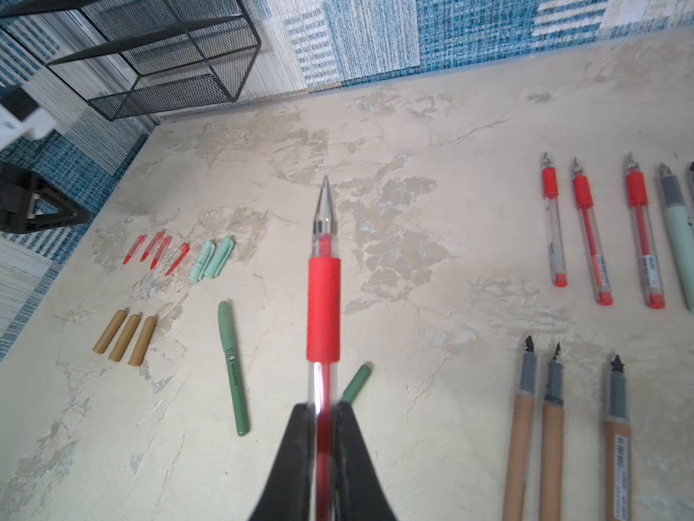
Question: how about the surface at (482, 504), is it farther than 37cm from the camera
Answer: No.

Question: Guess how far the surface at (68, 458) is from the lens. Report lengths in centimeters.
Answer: I'd say 31.7cm.

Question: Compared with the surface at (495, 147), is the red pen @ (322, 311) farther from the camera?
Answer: No.

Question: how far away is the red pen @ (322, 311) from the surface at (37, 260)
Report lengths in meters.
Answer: Straight line: 0.731m.

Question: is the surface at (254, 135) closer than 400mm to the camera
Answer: No.

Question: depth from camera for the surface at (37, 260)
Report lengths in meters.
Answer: Depth: 0.515m.

